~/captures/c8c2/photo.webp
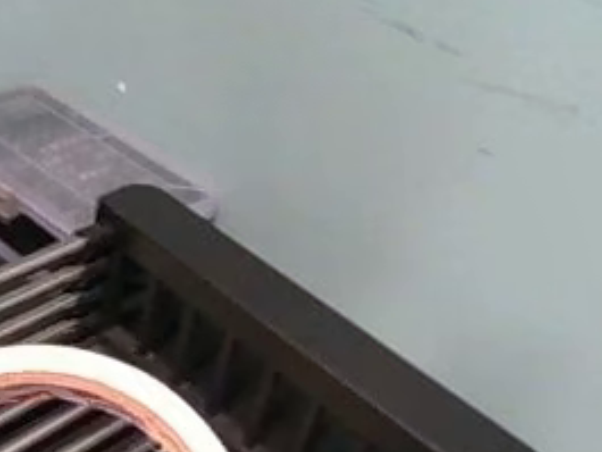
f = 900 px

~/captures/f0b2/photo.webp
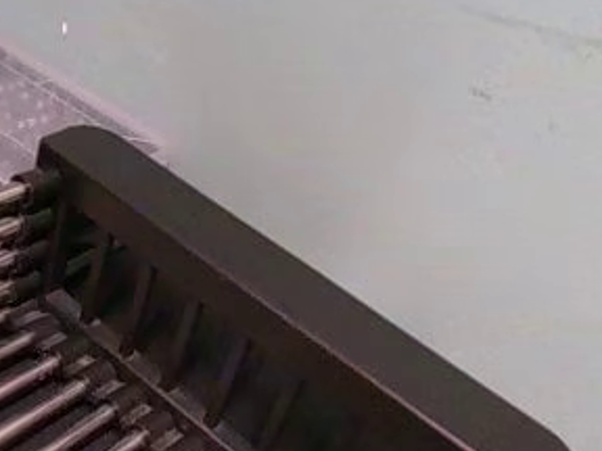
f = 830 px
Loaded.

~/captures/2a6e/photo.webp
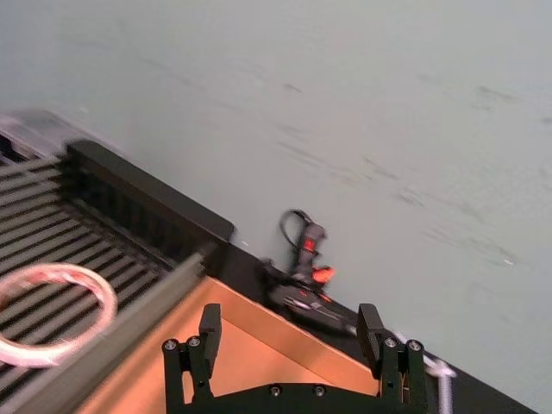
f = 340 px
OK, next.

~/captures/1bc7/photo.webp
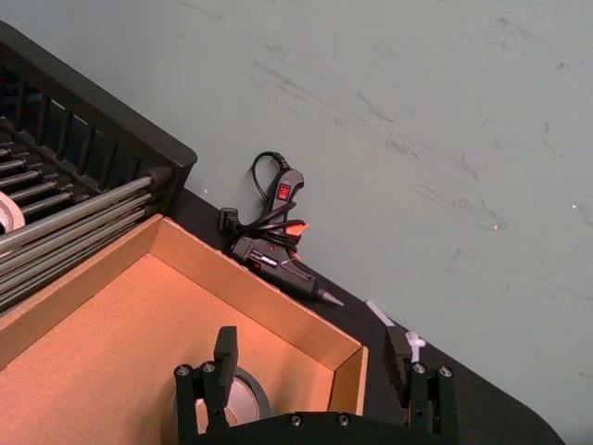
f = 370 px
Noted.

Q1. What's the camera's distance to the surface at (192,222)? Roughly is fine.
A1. The depth is 37 cm.

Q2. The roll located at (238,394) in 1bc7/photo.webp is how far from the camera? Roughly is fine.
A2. I'd estimate 23 cm.

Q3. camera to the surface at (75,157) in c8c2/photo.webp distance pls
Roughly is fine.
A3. Maybe 49 cm.

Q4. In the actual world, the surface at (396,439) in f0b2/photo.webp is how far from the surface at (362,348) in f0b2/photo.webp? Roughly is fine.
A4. Somewhere around 3 cm.

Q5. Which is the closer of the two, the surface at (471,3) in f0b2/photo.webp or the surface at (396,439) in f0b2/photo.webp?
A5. The surface at (396,439) in f0b2/photo.webp is closer.

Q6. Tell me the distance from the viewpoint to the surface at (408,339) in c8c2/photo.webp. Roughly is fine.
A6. Somewhere near 45 cm.

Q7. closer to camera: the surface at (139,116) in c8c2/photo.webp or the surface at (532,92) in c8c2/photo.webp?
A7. The surface at (532,92) in c8c2/photo.webp, by the look of it.

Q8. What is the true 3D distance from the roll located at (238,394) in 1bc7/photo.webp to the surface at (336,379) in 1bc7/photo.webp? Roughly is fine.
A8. approx 10 cm

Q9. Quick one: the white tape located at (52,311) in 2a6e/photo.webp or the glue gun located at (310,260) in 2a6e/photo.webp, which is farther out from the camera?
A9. Probably the glue gun.

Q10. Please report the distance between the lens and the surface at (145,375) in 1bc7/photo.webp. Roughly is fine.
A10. Its depth is about 23 cm.

